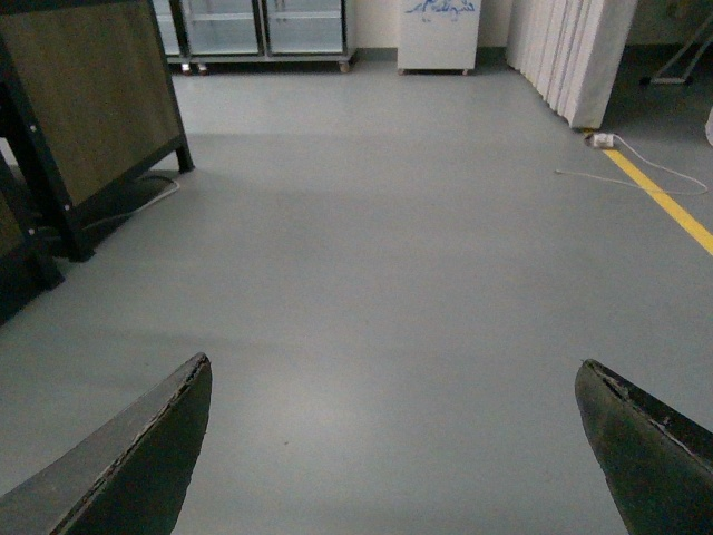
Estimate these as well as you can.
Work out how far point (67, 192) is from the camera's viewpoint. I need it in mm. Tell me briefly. Point (67, 192) appears at a camera distance of 1131 mm.
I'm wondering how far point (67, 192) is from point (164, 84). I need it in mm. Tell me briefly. The direct distance between point (164, 84) and point (67, 192) works out to 593 mm.
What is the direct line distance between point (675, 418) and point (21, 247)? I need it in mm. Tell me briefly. Straight-line distance, point (675, 418) to point (21, 247): 1288 mm.
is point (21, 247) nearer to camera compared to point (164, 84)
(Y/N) Y
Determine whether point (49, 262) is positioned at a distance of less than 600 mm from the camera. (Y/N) N
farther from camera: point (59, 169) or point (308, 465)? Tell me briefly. Between point (59, 169) and point (308, 465), the one lying at greater depth is point (59, 169).
